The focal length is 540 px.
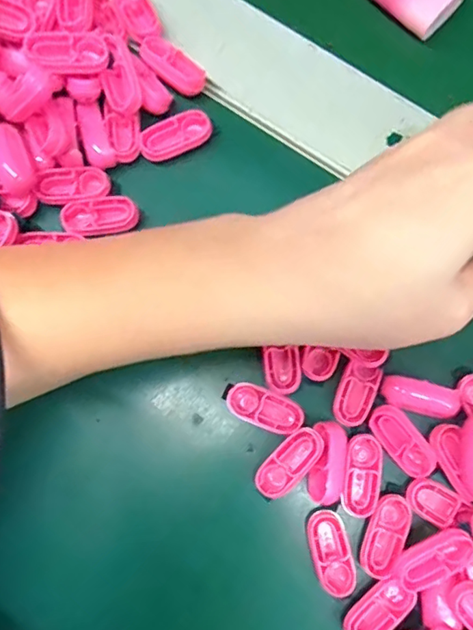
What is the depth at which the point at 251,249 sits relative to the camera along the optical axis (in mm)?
178

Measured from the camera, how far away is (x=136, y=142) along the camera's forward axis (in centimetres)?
25.7

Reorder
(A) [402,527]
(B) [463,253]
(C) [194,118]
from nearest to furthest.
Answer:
1. (B) [463,253]
2. (A) [402,527]
3. (C) [194,118]

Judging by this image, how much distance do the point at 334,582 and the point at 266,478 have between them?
51 mm

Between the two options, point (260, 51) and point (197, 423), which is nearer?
point (197, 423)

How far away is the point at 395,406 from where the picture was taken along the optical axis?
230 mm

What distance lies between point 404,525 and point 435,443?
0.121 feet

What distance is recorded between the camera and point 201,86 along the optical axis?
263mm

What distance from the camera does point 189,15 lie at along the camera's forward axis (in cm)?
27.5

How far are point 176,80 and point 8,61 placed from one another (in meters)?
0.072

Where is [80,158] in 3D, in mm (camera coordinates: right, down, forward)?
(-71, -71, 257)

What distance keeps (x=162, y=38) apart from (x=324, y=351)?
0.166 m

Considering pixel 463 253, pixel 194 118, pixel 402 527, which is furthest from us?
pixel 194 118

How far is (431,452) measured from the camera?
0.226 m

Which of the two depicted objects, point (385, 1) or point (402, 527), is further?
point (385, 1)

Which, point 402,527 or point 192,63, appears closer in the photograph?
point 402,527

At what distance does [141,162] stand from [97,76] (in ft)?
0.131

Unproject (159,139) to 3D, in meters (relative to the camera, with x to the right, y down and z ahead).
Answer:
(-0.035, -0.081, 0.257)

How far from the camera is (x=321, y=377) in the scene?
0.774 feet

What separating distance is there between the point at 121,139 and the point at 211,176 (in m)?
0.046

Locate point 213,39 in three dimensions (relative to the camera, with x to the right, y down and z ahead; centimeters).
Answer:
(-1.1, -13.3, 27.0)

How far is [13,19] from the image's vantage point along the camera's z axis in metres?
0.246

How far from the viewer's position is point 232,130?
26.9 cm
